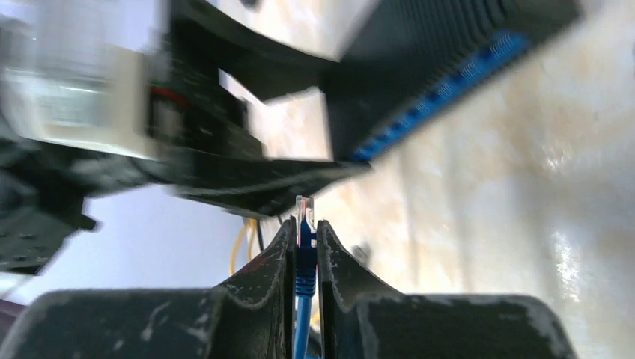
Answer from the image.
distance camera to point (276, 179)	0.186 m
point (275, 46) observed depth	0.210 m
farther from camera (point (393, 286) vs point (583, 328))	point (393, 286)
